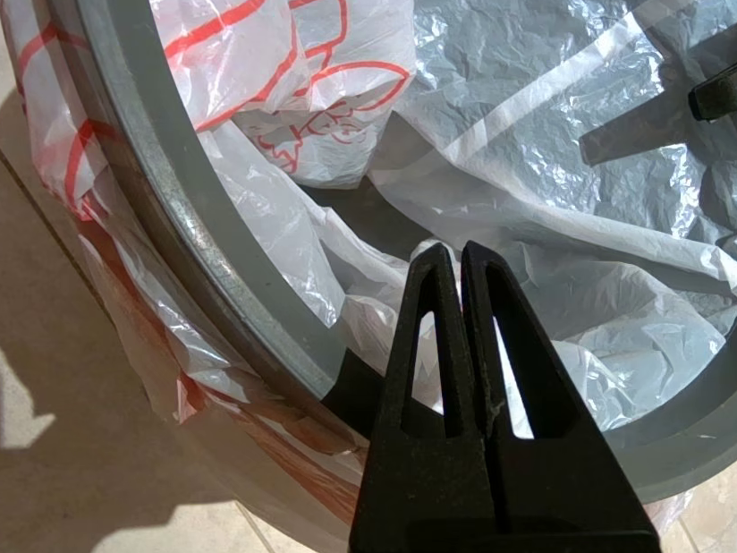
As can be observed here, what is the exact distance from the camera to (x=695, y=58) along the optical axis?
22.9 cm

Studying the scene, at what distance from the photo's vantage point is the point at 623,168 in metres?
0.238

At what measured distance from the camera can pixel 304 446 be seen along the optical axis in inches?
4.43

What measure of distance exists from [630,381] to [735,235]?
8.3 cm

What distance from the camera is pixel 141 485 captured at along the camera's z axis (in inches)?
14.33

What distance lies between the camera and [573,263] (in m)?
0.236

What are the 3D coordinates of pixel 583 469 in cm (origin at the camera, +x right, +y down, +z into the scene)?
(2.9, 2.6, 7.8)

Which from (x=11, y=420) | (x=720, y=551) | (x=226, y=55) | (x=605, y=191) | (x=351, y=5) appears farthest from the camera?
(x=720, y=551)

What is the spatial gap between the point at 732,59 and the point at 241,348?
0.762ft

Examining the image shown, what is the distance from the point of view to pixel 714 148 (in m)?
0.228

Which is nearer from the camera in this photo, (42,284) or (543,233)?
(543,233)

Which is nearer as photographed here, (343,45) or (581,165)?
(343,45)

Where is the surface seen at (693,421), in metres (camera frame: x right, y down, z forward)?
(0.095, 0.042, 0.164)

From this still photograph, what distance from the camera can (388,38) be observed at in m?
0.211

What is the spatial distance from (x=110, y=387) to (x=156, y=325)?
28.8 centimetres

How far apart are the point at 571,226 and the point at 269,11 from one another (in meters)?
0.149

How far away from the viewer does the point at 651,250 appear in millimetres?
219

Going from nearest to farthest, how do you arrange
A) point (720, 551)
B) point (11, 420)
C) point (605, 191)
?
1. point (605, 191)
2. point (11, 420)
3. point (720, 551)

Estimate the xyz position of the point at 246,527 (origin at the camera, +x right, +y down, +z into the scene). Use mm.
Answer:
(-80, 165, 383)

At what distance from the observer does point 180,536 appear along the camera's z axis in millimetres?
368

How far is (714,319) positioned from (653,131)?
84mm

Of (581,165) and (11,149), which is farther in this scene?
(11,149)

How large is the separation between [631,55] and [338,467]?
0.208 metres
